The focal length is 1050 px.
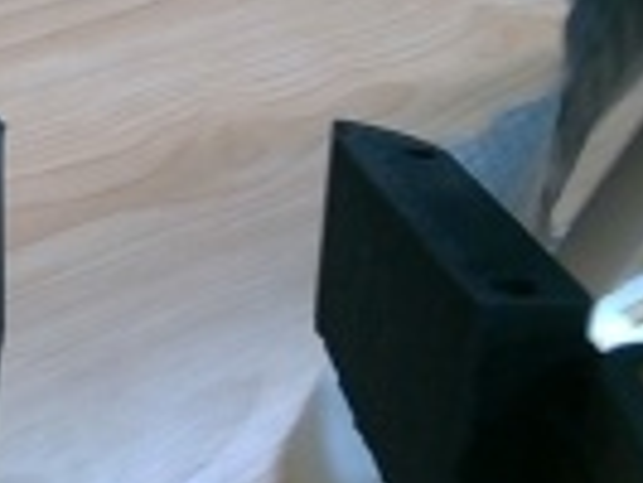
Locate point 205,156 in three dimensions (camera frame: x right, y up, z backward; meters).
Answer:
(-0.029, 0.021, -0.258)

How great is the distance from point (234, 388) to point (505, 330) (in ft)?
0.475

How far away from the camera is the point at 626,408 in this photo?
0.074 m

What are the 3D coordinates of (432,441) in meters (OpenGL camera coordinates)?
(0.008, -0.015, -0.087)

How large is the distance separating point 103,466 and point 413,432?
121mm

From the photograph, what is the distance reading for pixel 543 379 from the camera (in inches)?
3.21

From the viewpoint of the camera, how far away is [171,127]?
0.262 meters

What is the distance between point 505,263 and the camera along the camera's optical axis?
8.4cm

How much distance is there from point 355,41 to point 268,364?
117mm

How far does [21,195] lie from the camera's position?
0.767ft

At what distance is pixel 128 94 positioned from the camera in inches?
10.43

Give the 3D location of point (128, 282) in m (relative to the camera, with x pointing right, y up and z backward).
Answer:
(-0.042, -0.009, -0.227)

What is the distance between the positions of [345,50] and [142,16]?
0.189ft

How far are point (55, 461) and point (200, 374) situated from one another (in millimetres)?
36

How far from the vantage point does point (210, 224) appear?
9.64 inches

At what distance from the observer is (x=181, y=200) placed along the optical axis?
24.7 centimetres

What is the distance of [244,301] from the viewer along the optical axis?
9.20 inches
